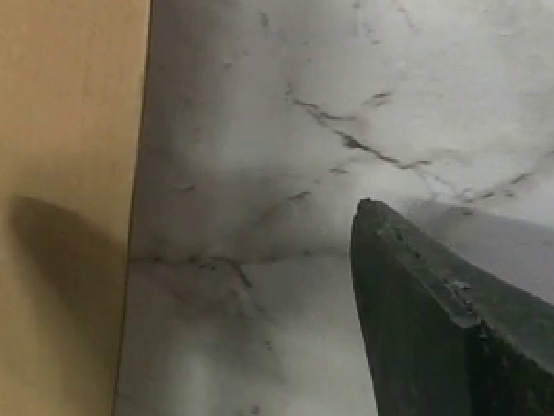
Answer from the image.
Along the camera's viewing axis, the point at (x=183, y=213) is 7.0 inches out.
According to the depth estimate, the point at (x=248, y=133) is 6.6 inches from the camera.
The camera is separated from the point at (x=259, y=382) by 7.1 inches.
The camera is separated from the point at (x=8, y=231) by 6.2 inches.
